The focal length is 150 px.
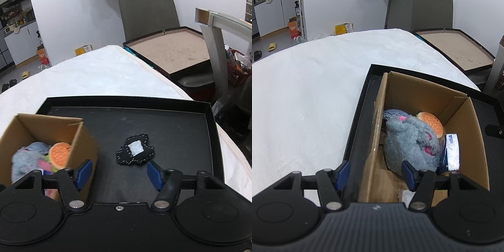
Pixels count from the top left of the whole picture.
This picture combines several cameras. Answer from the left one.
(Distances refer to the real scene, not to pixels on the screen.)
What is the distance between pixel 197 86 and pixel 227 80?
117 mm

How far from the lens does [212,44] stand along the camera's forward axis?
0.26 metres

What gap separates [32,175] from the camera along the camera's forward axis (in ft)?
0.27

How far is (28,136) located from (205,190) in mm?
288

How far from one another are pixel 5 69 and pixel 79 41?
231.6 centimetres

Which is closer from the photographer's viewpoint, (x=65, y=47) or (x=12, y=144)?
(x=12, y=144)

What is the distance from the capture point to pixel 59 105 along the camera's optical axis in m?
0.34

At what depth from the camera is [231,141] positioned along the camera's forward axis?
0.23m

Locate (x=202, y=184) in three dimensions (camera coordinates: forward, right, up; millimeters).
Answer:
(78, 50, -37)

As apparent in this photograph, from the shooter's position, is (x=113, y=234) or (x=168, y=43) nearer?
(x=113, y=234)

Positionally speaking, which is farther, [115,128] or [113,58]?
[113,58]

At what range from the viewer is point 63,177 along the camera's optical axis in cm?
8.6

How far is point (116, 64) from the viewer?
0.47 meters

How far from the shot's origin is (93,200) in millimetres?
202

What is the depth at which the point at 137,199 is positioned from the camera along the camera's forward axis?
20.0 centimetres

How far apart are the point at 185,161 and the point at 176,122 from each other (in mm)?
83

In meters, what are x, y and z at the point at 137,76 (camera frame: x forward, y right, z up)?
(0.401, 0.035, 0.143)
